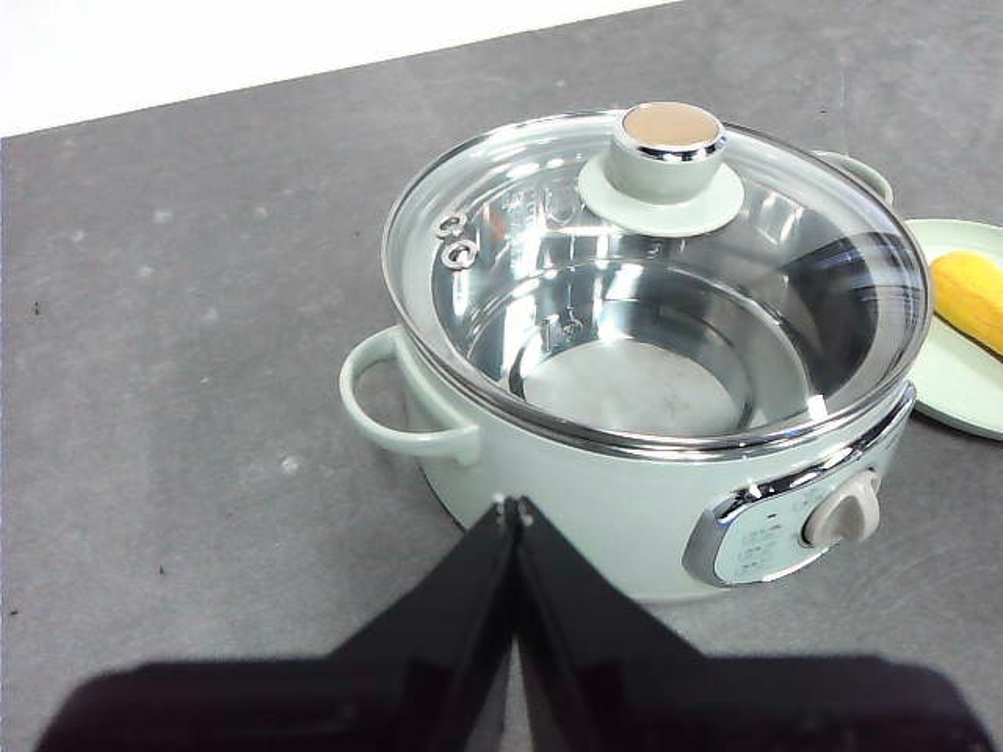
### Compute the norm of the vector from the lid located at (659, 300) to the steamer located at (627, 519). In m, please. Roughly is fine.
About 0.17 metres apart.

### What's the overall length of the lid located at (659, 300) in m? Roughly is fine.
around 0.23 metres

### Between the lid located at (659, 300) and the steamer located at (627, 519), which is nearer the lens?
The steamer is closer to the camera.

